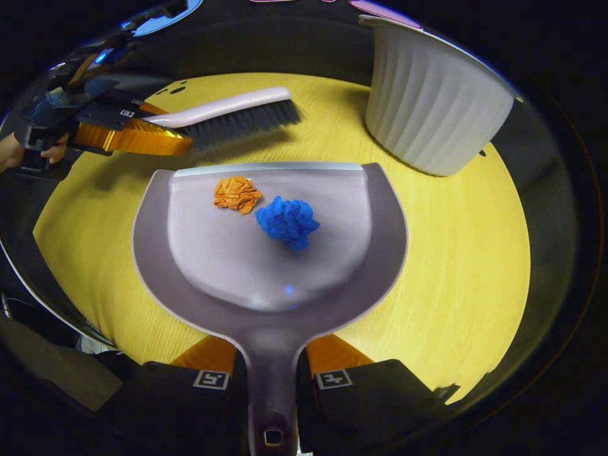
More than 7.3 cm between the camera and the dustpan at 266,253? yes
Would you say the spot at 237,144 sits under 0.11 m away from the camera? no
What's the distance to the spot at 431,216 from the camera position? about 21.0 cm
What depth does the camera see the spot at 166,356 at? about 13.0 cm
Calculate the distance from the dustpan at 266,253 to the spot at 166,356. about 16.7 cm
